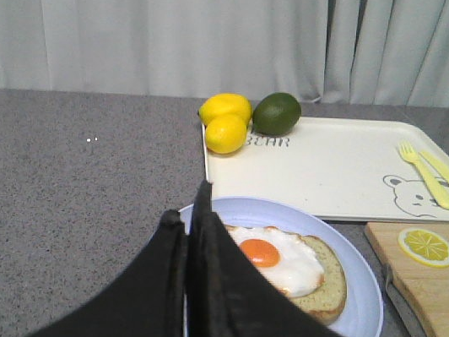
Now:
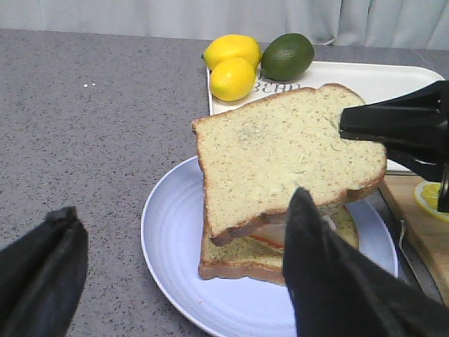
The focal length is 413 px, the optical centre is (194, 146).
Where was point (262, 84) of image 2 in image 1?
[253, 137]
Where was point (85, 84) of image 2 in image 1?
[88, 139]
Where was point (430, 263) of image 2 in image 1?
[415, 305]
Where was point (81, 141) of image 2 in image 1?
[83, 191]
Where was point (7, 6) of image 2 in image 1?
[17, 68]
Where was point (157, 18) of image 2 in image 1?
[156, 78]
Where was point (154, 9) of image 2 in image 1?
[154, 71]
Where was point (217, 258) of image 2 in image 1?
hidden
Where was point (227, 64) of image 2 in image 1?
[221, 120]
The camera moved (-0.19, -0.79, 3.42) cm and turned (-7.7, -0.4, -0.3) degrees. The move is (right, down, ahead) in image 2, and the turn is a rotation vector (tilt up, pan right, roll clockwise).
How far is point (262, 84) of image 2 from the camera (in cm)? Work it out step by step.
Same point in image 1: (253, 137)
Lens distortion: small
With the camera's turn undone = (253, 137) rotated by (7.7, 0.4, 0.3) degrees = (257, 81)
Disparity in x = 257 - 262 = -5 px, too small to triangulate
Estimated depth: about 63.5 cm
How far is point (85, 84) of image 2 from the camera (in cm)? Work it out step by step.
Same point in image 1: (88, 139)
Lens distortion: small
With the camera's turn undone = (88, 139) rotated by (7.7, 0.4, 0.3) degrees = (90, 83)
Disparity in x = 90 - 85 = 5 px, too small to triangulate
Estimated depth: about 60.6 cm
